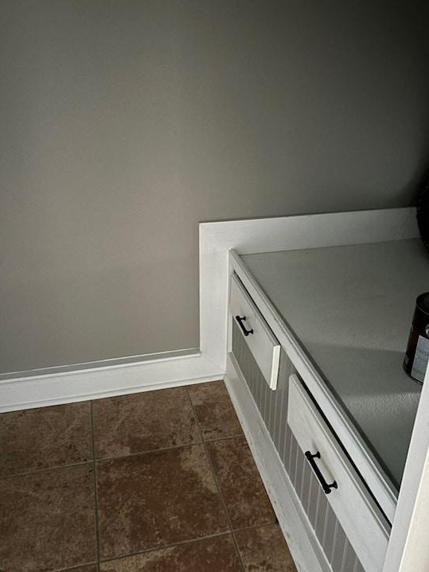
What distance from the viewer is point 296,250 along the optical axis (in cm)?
180

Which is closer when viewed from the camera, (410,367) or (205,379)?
(410,367)

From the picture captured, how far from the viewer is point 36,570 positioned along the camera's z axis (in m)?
1.35

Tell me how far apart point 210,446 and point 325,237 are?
755 millimetres

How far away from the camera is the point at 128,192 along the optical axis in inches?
64.6

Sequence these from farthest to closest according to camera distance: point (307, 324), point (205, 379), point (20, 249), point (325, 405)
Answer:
point (205, 379)
point (20, 249)
point (307, 324)
point (325, 405)

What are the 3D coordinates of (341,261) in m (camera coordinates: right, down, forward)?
(0.39, -0.08, 1.73)

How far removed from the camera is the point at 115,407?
1.88 m

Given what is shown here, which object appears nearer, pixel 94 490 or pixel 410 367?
pixel 410 367

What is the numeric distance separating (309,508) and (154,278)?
2.77ft

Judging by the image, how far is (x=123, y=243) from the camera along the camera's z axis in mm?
1714

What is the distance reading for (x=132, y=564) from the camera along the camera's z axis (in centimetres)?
136

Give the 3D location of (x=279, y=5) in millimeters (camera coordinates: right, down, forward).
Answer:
(174, -749, 1495)

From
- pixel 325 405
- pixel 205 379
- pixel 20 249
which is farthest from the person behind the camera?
pixel 205 379

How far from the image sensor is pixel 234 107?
62.8 inches

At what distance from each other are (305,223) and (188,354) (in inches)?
23.8

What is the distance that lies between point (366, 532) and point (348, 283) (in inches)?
30.6

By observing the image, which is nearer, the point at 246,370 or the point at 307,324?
the point at 307,324

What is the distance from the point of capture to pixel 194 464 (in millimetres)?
1651

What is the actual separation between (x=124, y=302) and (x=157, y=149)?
0.50 m

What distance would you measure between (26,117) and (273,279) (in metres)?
0.80

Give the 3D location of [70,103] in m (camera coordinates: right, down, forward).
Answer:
(-0.38, -0.49, 1.50)

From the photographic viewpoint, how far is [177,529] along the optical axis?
4.75 ft
